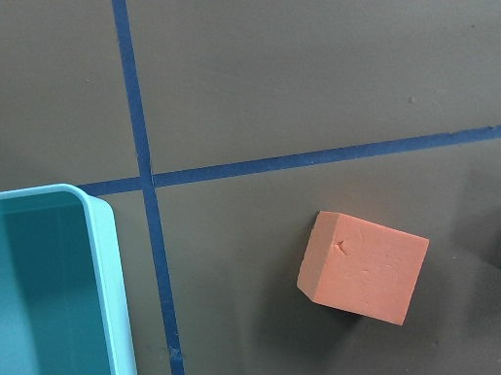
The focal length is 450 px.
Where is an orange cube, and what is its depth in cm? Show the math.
Location: (361, 264)
Edges: (307, 251), (414, 283)
Span in the image = √((414 - 307)² + (283 - 251)²) = 112 px
Real span ≈ 7.6 cm
Distance from the camera = focal length × real span / span in the image = 450 × 7.6 / 112 = 30.5 cm
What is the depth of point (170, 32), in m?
0.330
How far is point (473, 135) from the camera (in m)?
0.348
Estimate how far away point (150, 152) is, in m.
0.338
